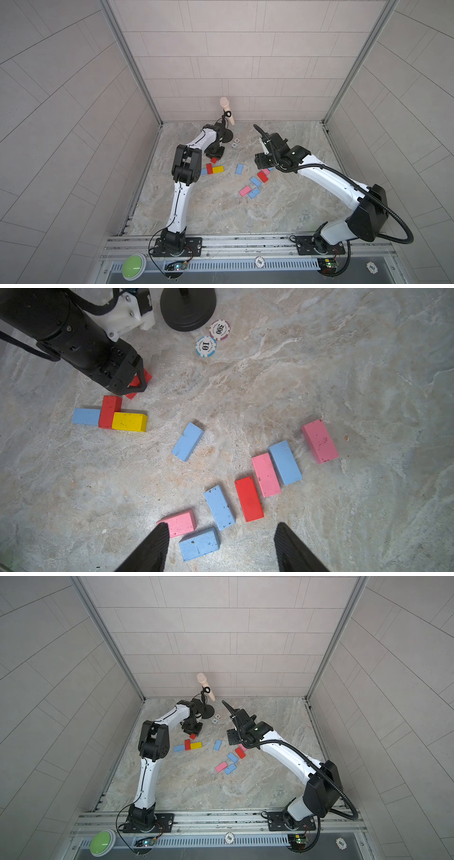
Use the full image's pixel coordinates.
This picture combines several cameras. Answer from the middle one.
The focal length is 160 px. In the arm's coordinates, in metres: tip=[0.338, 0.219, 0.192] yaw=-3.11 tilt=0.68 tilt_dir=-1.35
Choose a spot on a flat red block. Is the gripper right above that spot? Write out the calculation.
Flat red block: pixel (248, 499)
Spot straight below the gripper: (236, 493)
Offset right in the image ≈ 0.020 m
Offset up in the image ≈ -0.008 m
Image right, in the arm's axes = (cos(yaw), sin(yaw)) = (cos(-3.11), sin(-3.11)) = (-1.000, -0.032)
Image up, in the arm's axes = (-sin(yaw), cos(yaw)) = (0.032, -1.000)
Move = offset right × image right + offset up × image up = 0.020 × (-1.000, -0.032) + (-0.008) × (0.032, -1.000) = (-0.020, 0.007) m
Goal = tip + move = (0.338, 0.219) + (-0.020, 0.007) = (0.318, 0.226) m
Distance to move = √((-0.020)² + 0.007²) = 0.021 m
Lined up (within 0.02 m)? 0.021 ≥ 0.02, so no
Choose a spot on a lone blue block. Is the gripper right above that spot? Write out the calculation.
Lone blue block: pixel (187, 441)
Spot straight below the gripper: (236, 493)
Offset right in the image ≈ -0.083 m
Offset up in the image ≈ 0.078 m
Image right, in the arm's axes = (cos(yaw), sin(yaw)) = (cos(-3.11), sin(-3.11)) = (-1.000, -0.032)
Image up, in the arm's axes = (-sin(yaw), cos(yaw)) = (0.032, -1.000)
Move = offset right × image right + offset up × image up = -0.083 × (-1.000, -0.032) + 0.078 × (0.032, -1.000) = (0.085, -0.075) m
Goal = tip + move = (0.338, 0.219) + (0.085, -0.075) = (0.423, 0.144) m
Distance to move = √(0.085² + (-0.075)²) = 0.113 m
Lined up (within 0.02 m)? 0.113 ≥ 0.02, so no
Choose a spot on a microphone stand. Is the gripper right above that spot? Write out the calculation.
Microphone stand: pixel (188, 309)
Spot straight below the gripper: (236, 493)
Offset right in the image ≈ -0.086 m
Offset up in the image ≈ 0.318 m
Image right, in the arm's axes = (cos(yaw), sin(yaw)) = (cos(-3.11), sin(-3.11)) = (-1.000, -0.032)
Image up, in the arm's axes = (-sin(yaw), cos(yaw)) = (0.032, -1.000)
Move = offset right × image right + offset up × image up = -0.086 × (-1.000, -0.032) + 0.318 × (0.032, -1.000) = (0.096, -0.315) m
Goal = tip + move = (0.338, 0.219) + (0.096, -0.315) = (0.434, -0.096) m
Distance to move = √(0.096² + (-0.315)²) = 0.329 m
Lined up (within 0.02 m)? 0.329 ≥ 0.02, so no
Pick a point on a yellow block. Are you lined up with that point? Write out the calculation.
Yellow block: pixel (129, 421)
Spot straight below the gripper: (236, 493)
Offset right in the image ≈ -0.197 m
Offset up in the image ≈ 0.115 m
Image right, in the arm's axes = (cos(yaw), sin(yaw)) = (cos(-3.11), sin(-3.11)) = (-1.000, -0.032)
Image up, in the arm's axes = (-sin(yaw), cos(yaw)) = (0.032, -1.000)
Move = offset right × image right + offset up × image up = -0.197 × (-1.000, -0.032) + 0.115 × (0.032, -1.000) = (0.201, -0.109) m
Goal = tip + move = (0.338, 0.219) + (0.201, -0.109) = (0.539, 0.110) m
Distance to move = √(0.201² + (-0.109)²) = 0.229 m
Lined up (within 0.02 m)? 0.229 ≥ 0.02, so no
